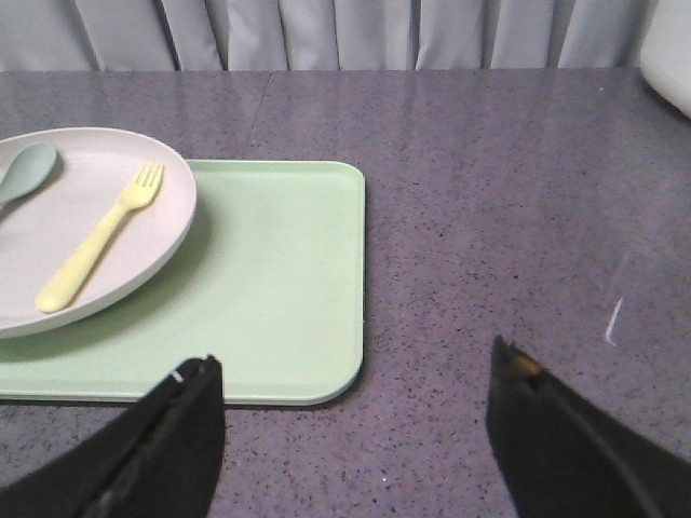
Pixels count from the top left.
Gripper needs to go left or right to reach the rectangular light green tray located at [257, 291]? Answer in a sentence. Relative to my fingers, the rectangular light green tray located at [257, 291] is on my left.
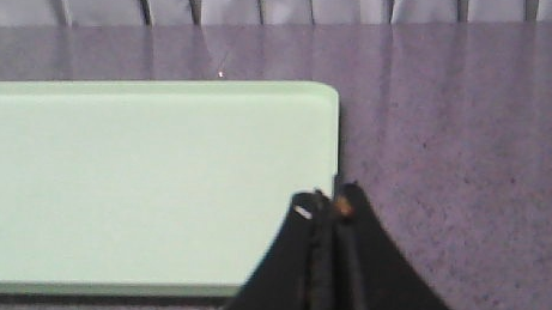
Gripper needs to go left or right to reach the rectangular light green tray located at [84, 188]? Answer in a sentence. Relative to my fingers, the rectangular light green tray located at [84, 188] is on my left.
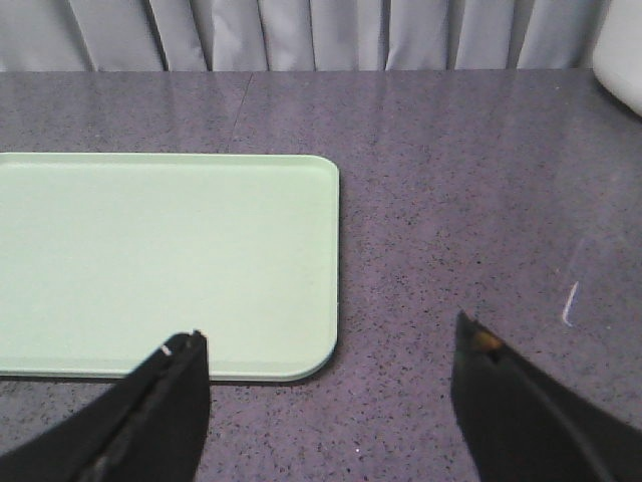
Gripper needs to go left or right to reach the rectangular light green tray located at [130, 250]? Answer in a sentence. Relative to my fingers, the rectangular light green tray located at [130, 250] is on my left.
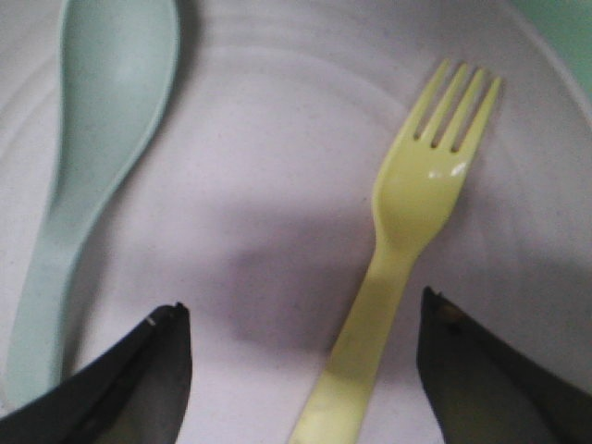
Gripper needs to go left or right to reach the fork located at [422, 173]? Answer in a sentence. Relative to my fingers, the fork located at [422, 173] is on my right.
